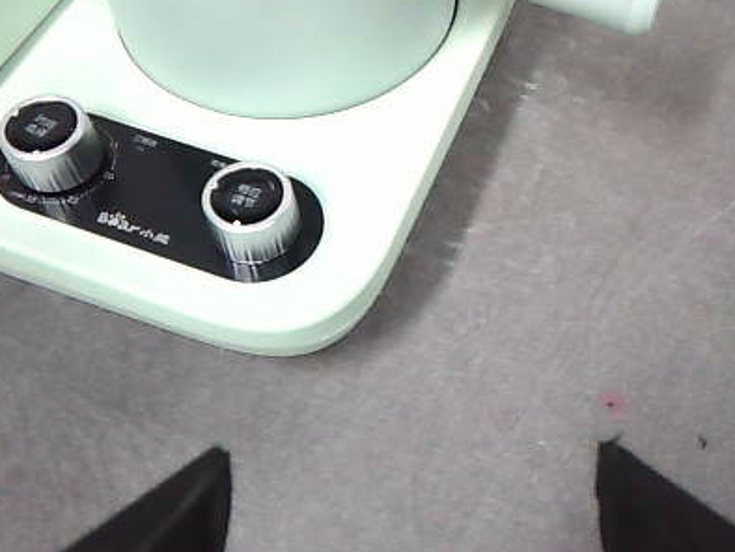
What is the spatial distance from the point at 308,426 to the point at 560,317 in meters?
0.12

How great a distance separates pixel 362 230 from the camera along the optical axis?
0.32 meters

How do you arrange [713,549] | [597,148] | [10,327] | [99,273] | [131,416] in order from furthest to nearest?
[597,148]
[10,327]
[131,416]
[99,273]
[713,549]

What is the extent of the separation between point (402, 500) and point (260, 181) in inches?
5.19

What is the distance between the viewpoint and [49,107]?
0.33 metres

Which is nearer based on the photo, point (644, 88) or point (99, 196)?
point (99, 196)

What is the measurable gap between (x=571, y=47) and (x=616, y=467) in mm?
373

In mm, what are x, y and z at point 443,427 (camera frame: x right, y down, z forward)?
(30, 61, 336)

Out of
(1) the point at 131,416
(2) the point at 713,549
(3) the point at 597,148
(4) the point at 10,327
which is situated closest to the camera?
(2) the point at 713,549

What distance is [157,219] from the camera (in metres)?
0.32

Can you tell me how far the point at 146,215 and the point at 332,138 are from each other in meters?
0.08

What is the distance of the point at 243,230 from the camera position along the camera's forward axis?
0.30 metres

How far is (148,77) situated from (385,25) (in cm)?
10.7

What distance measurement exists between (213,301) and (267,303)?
0.063 ft

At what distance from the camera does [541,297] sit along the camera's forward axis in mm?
365

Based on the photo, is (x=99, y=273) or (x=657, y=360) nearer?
(x=99, y=273)

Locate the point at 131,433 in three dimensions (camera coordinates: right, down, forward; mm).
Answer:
(-93, 62, 339)

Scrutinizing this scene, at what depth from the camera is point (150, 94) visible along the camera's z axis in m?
0.36

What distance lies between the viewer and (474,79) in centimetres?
37.3

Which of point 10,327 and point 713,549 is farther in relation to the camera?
point 10,327

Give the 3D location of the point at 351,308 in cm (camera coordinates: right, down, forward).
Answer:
(-0.6, 1.2, 30.9)

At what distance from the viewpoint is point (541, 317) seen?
0.36 meters

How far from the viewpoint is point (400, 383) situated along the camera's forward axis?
346 millimetres
